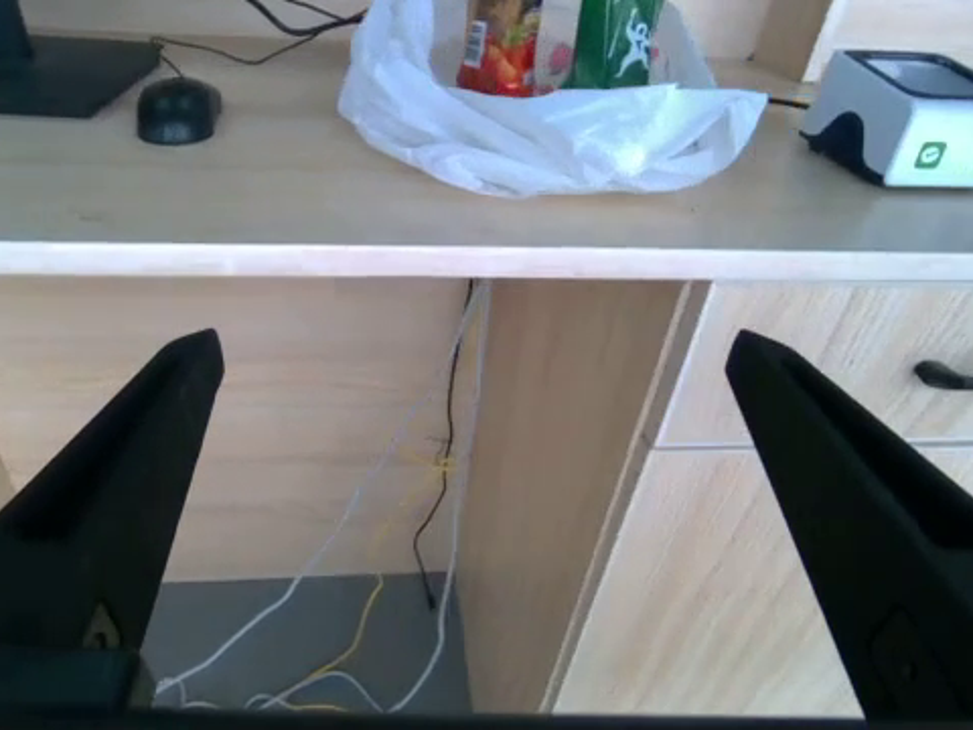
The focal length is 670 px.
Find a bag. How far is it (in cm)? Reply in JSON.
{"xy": [649, 138], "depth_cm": 32.8}
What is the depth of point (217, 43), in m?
0.671
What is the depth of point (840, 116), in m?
0.483
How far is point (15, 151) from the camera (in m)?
0.415
